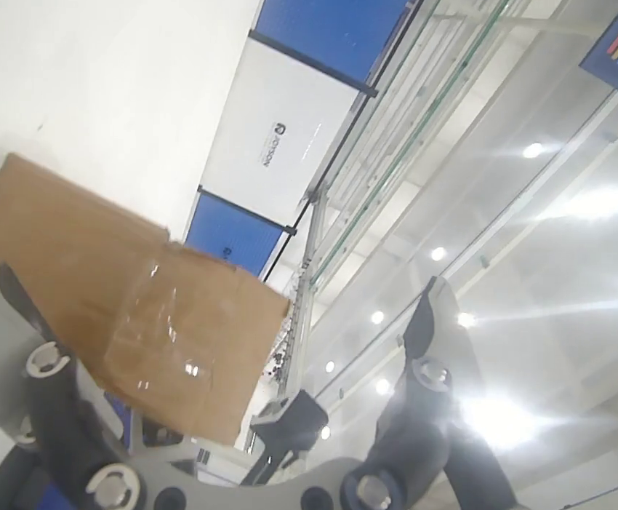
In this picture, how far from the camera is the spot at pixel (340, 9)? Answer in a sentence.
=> The estimated depth of the spot at pixel (340, 9) from the camera is 2.46 m.
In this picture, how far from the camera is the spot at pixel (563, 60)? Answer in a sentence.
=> The distance between the lens and the spot at pixel (563, 60) is 4.23 m.
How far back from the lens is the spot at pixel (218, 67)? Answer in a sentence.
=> The estimated depth of the spot at pixel (218, 67) from the camera is 0.40 m.
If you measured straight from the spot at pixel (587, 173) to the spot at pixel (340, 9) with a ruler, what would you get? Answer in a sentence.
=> From the spot at pixel (587, 173) to the spot at pixel (340, 9) it is 3.36 m.
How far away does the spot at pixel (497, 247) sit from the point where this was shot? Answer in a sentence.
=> In camera coordinates, the spot at pixel (497, 247) has a depth of 5.12 m.
